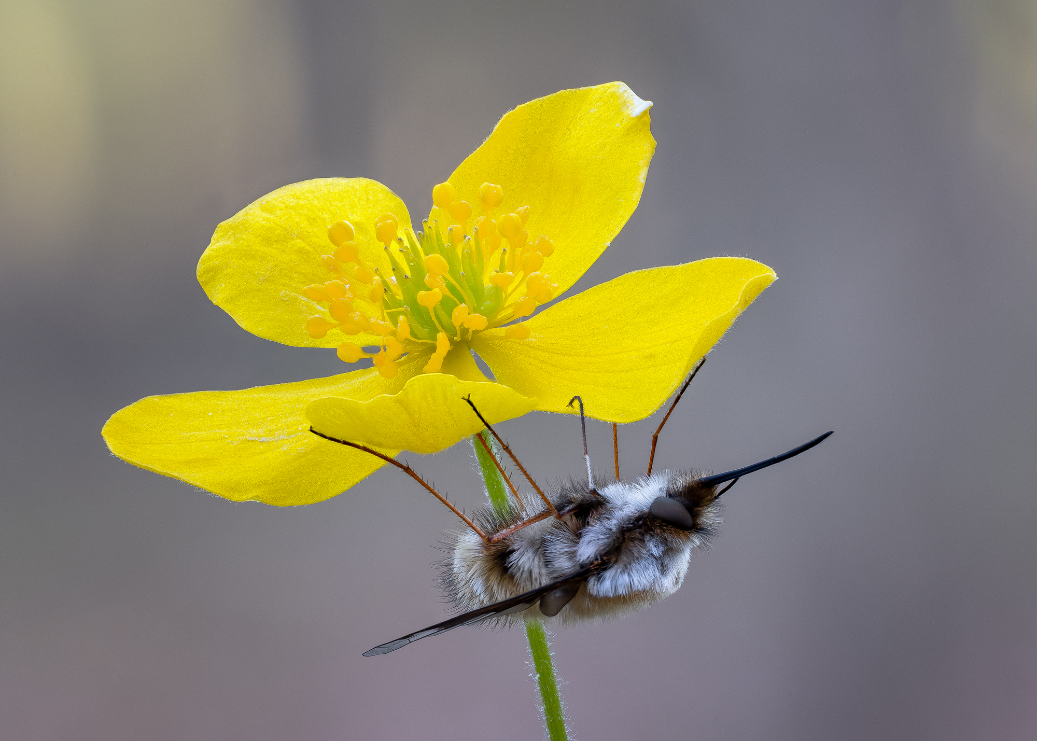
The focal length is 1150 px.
true length of the yellow flower at pixel (440, 306) (inches) = 1
